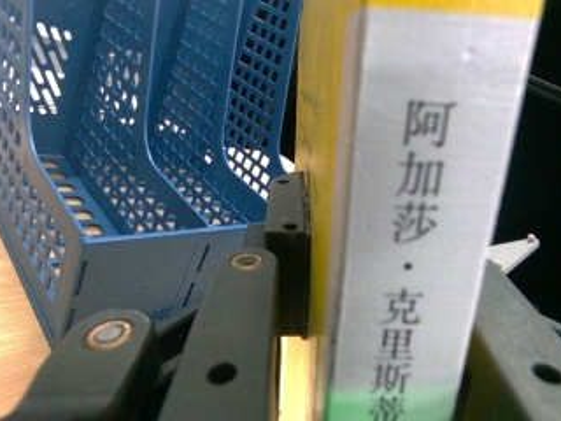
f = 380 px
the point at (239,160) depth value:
49.1 cm
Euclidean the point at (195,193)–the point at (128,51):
15.0 cm
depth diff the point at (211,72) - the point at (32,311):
12.6 cm
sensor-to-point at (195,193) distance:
42.1 cm
